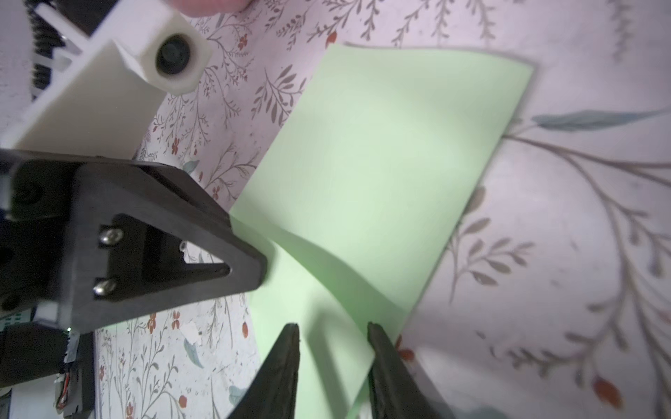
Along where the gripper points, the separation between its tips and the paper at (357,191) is 0.039 meters.
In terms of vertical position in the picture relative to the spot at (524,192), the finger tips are further down.
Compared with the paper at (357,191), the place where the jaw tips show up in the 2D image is lower.
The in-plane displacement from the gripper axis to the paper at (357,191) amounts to 0.013 meters to the right and 0.043 meters up.
